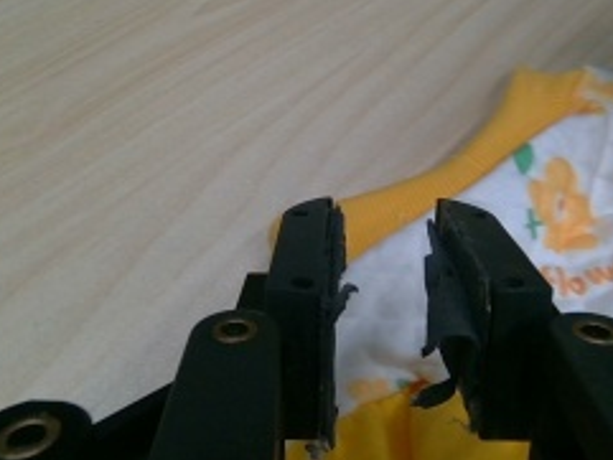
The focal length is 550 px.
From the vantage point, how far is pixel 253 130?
18.4 cm

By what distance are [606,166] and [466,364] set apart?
0.11 m

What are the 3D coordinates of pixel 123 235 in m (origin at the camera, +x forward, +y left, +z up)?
(0.165, 0.053, -0.001)

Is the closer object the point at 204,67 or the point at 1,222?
the point at 1,222

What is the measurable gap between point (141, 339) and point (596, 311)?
112mm

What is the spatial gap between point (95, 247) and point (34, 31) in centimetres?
9.5

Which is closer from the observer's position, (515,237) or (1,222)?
(515,237)

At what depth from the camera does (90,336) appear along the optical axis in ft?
0.49

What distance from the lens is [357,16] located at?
0.21 m

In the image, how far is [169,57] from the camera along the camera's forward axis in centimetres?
19.8

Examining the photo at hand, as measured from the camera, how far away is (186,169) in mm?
176

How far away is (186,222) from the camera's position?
6.59 inches

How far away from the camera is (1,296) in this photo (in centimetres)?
15.6

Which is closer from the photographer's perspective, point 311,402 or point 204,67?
point 311,402

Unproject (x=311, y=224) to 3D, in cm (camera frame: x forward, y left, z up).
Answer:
(9.1, -0.1, 0.1)

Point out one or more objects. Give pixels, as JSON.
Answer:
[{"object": "orange collar band", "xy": [459, 163]}]

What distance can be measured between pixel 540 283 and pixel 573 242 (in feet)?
0.27

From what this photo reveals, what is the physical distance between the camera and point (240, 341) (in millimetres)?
68
